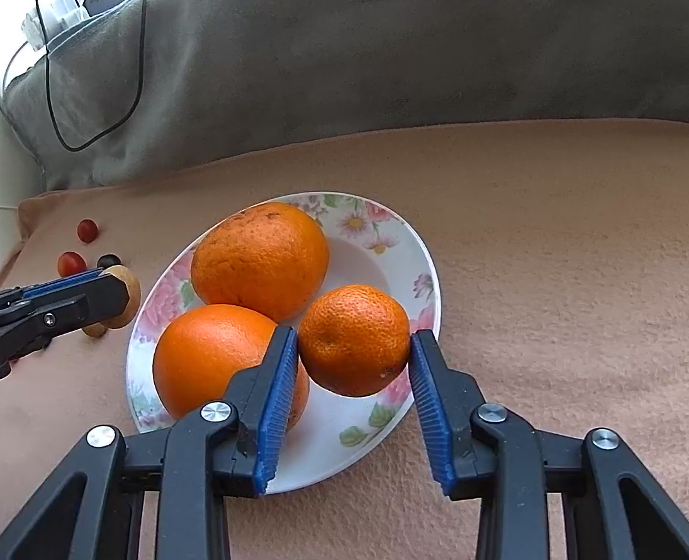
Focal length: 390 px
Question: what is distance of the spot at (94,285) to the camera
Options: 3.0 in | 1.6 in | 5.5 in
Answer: 5.5 in

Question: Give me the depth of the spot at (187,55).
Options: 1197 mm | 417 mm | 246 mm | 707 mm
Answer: 246 mm

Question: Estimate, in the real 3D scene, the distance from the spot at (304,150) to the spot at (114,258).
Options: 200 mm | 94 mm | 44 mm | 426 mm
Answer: 200 mm

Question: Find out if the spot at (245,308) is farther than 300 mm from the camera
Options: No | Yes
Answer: No

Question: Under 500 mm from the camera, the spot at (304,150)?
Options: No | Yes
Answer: Yes

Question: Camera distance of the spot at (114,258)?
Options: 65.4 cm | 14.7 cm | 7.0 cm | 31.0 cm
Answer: 31.0 cm

